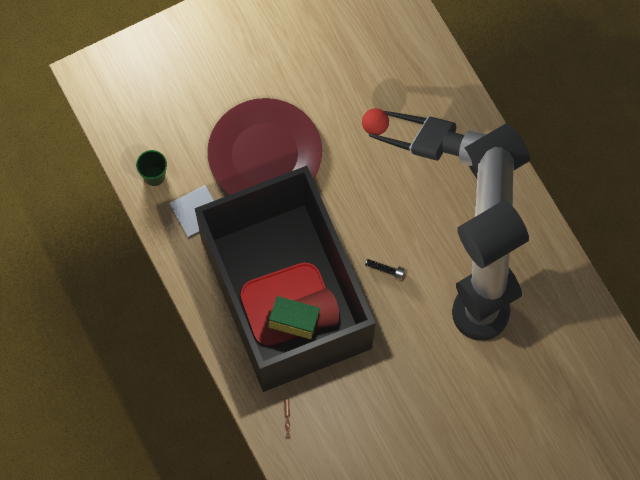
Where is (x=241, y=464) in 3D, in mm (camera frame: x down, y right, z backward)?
(569, -199, -4213)

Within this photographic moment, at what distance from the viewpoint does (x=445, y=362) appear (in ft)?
12.061

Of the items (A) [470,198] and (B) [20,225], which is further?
(B) [20,225]

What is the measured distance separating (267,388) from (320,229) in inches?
14.51

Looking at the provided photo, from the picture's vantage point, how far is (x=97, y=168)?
445.8 centimetres

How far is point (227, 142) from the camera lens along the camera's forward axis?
382.6cm

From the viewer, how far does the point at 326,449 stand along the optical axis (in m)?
3.615

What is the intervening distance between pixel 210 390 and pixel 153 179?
0.756 m

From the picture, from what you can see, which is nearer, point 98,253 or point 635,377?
point 635,377

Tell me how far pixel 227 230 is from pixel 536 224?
701mm

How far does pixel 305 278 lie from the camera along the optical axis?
12.233ft

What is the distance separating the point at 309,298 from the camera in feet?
11.878

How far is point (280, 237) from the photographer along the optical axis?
12.340 feet

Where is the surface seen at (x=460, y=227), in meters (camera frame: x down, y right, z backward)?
(-0.024, 0.275, -3.252)

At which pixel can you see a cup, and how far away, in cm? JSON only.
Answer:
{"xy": [152, 167], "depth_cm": 381.1}

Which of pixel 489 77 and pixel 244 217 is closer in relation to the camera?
pixel 244 217

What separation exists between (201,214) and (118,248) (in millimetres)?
889

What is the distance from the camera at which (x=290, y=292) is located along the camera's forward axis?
12.199 feet

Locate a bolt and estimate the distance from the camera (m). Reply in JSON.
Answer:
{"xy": [387, 269], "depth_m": 3.719}
